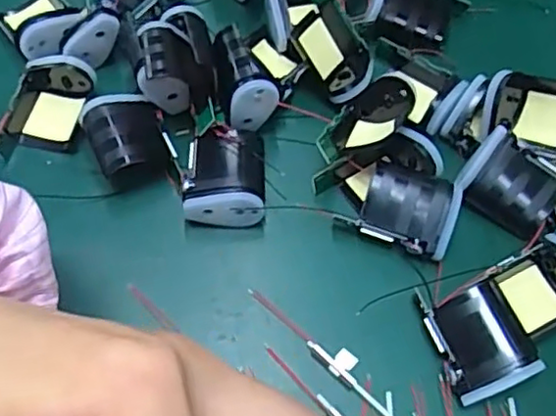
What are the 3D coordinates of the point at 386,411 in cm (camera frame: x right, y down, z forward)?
(4.4, 8.3, 26.4)

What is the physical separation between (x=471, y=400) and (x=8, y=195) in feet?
0.63

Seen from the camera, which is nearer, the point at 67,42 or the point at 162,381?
the point at 162,381

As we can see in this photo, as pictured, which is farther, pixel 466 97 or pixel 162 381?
pixel 466 97

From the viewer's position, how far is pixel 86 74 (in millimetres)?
320

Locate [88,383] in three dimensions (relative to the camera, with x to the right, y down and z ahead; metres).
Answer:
(-0.043, 0.040, 0.148)

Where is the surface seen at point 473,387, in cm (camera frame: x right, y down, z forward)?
(7.8, 7.2, 26.1)

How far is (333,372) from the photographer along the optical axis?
0.27 metres

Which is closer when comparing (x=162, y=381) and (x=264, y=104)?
(x=162, y=381)

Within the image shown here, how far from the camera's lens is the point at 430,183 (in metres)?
0.29

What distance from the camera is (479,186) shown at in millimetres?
296

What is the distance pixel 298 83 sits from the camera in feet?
1.09

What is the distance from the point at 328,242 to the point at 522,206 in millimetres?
89

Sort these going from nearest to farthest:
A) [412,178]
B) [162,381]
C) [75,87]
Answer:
[162,381] < [412,178] < [75,87]

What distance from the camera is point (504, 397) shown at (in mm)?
271

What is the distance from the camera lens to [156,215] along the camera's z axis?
0.31 m

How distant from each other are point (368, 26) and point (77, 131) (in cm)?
15.8

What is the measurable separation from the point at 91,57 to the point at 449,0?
0.19 meters

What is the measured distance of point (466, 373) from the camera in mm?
263

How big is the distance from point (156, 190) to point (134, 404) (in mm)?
176

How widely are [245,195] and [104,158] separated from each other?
0.216 feet

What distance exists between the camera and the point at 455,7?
0.36 metres

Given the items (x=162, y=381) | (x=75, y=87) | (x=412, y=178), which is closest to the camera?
(x=162, y=381)
